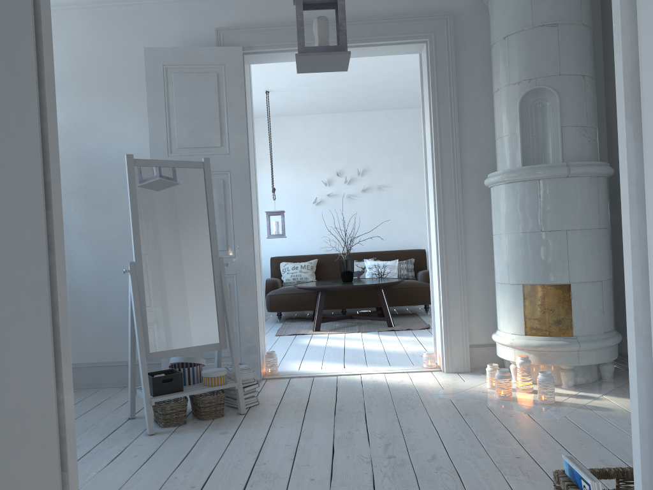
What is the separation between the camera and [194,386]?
3.19 meters

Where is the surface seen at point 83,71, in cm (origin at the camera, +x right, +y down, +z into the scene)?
(-175, -132, 406)

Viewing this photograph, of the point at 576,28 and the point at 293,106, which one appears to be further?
the point at 293,106

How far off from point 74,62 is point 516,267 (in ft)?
11.1

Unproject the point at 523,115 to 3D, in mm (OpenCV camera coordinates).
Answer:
(1223, -867, 3516)

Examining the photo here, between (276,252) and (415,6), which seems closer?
(415,6)

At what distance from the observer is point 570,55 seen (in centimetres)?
338

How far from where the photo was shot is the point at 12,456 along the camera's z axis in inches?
42.0

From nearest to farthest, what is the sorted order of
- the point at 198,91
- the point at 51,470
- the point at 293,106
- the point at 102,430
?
the point at 51,470
the point at 102,430
the point at 198,91
the point at 293,106

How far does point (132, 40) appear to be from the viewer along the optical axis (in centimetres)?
405

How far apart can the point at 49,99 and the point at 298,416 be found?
2.26 m

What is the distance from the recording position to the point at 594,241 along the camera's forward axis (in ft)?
11.0

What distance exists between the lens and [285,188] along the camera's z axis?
801 centimetres

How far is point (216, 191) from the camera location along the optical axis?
3.92 m

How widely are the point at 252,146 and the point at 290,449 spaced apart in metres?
2.36

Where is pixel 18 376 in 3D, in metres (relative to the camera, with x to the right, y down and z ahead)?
(-0.60, 0.24, 1.10)

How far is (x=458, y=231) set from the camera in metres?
3.94

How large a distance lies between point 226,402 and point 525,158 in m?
2.37

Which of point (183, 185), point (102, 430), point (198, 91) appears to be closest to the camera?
point (102, 430)

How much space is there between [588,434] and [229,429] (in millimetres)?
1748

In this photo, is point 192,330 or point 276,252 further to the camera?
point 276,252

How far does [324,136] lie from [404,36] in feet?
13.4

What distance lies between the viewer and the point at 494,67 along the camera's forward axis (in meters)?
3.68
